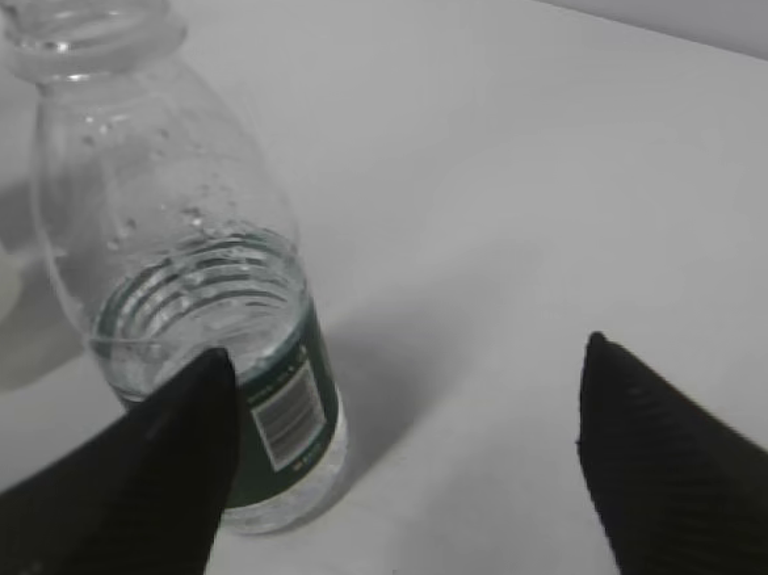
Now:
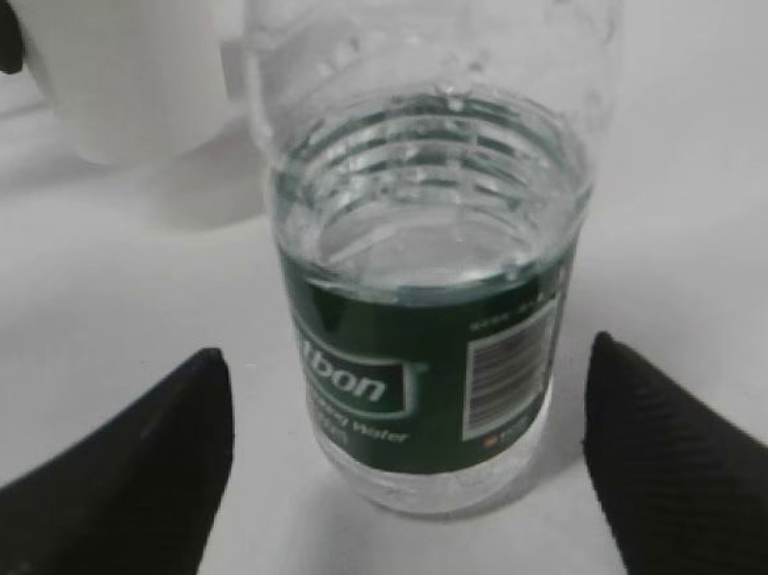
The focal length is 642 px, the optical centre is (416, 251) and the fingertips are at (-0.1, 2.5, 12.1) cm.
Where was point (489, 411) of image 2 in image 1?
[287, 447]
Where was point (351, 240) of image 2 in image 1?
[166, 358]
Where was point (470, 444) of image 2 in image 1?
[282, 472]
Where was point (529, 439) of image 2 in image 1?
[336, 451]
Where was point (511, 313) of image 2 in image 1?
[273, 384]
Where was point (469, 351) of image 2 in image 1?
[253, 415]
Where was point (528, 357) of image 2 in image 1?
[302, 404]
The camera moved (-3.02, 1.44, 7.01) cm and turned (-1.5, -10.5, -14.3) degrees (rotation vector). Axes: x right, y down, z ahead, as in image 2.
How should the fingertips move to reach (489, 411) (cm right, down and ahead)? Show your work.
In image 1: (287, 447)
Lens distortion: small
With the camera's turn undone = (287, 447) rotated by (1.5, 10.5, 14.3) degrees = (365, 402)
Parallax in x = 365 - 489 = -124 px
Pixels from centre = 365 - 416 = -51 px
Depth = (focal length * move right - pixels from centre * move ahead) / parallax = (642 * (-3.02) - (-51) * 7.01) / (-124) = (-1938.84 - (-357.51)) / (-124) = -1581.33 / (-124) = 12.8 cm
Right of the camera = (x - centre x) * depth / focal length = (489 - 416) * 12.8 / 642 = 1.5 cm
Down from the camera = (y - centre y) * depth / focal length = (411 - 251) * 12.8 / 642 = 3.2 cm
From the fingertips = (right, down, depth) - fingertips = (1.5, 3.2, 12.8) - (-0.1, 2.5, 12.1) = (1.6, 0.7, 0.7) cm
Between the fingers? yes
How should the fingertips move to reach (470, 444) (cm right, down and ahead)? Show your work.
In image 1: (282, 472)
Lens distortion: small
With the camera's turn undone = (282, 472) rotated by (1.5, 10.5, 14.3) degrees = (355, 424)
Parallax in x = 355 - 470 = -115 px
Pixels from centre = 355 - 416 = -61 px
Depth = (focal length * move right - pixels from centre * move ahead) / parallax = (642 * (-3.02) - (-61) * 7.01) / (-115) = (-1938.84 - (-427.61)) / (-115) = -1511.23 / (-115) = 13.1 cm
Right of the camera = (x - centre x) * depth / focal length = (470 - 416) * 13.1 / 642 = 1.1 cm
Down from the camera = (y - centre y) * depth / focal length = (444 - 251) * 13.1 / 642 = 3.9 cm
From the fingertips = (right, down, depth) - fingertips = (1.1, 3.9, 13.1) - (-0.1, 2.5, 12.1) = (1.2, 1.4, 1.0) cm
Between the fingers? maybe
